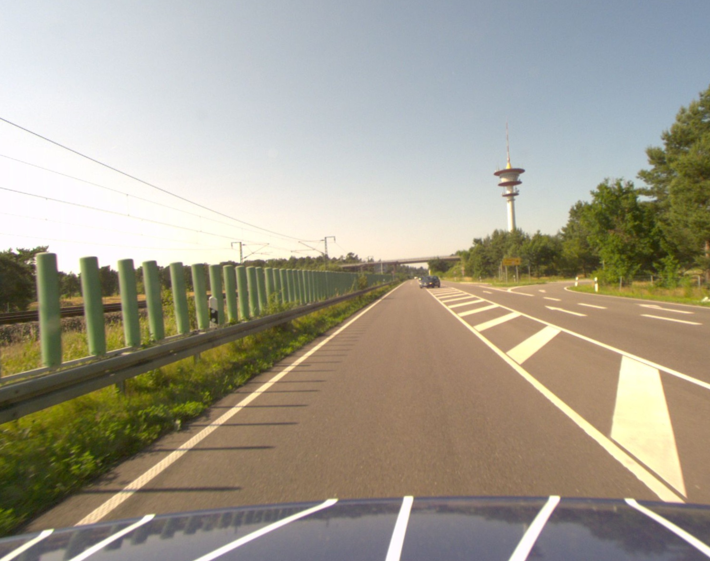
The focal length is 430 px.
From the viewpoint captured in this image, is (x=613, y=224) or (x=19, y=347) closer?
(x=19, y=347)

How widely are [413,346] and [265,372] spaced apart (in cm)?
369

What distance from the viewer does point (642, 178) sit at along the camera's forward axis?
32116 mm

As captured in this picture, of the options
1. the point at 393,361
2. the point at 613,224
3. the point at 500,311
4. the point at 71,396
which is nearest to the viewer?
the point at 71,396

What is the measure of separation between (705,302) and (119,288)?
22.3 metres

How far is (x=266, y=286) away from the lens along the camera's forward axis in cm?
1223

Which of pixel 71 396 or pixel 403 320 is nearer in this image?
pixel 71 396

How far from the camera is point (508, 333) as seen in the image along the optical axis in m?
11.3

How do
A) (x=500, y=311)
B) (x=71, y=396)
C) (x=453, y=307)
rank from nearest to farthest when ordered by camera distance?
(x=71, y=396) → (x=500, y=311) → (x=453, y=307)

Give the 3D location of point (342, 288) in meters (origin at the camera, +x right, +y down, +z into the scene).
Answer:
(-0.54, 0.43, 23.46)

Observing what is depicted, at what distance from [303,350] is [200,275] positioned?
314 cm

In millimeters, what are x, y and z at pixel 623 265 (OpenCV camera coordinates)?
(20325, -1127, 30277)

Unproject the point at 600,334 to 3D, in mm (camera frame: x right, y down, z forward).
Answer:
(6323, 1400, 10406)

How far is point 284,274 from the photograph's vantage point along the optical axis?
13527mm

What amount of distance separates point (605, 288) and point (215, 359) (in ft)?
108

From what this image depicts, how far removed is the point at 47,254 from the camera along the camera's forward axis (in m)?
84.5

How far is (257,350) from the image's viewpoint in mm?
9915

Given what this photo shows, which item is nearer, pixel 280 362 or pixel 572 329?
pixel 280 362

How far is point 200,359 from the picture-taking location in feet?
24.2

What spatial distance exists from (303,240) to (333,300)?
166ft

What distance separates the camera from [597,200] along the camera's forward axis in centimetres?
3210

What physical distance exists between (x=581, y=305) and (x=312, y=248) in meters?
52.5

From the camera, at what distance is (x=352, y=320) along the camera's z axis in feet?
55.2
